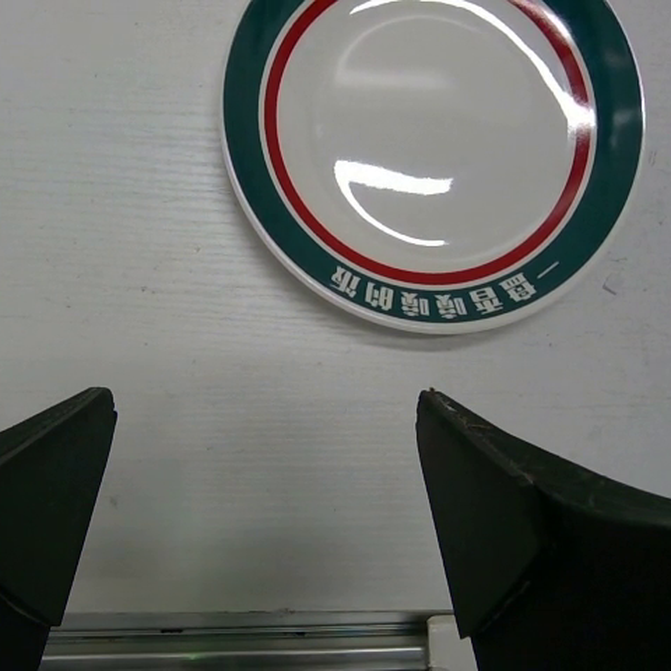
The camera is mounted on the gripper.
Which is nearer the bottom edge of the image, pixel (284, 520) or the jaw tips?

pixel (284, 520)

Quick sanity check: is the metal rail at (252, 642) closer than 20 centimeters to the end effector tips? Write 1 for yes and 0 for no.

1

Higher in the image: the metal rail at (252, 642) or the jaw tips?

the jaw tips

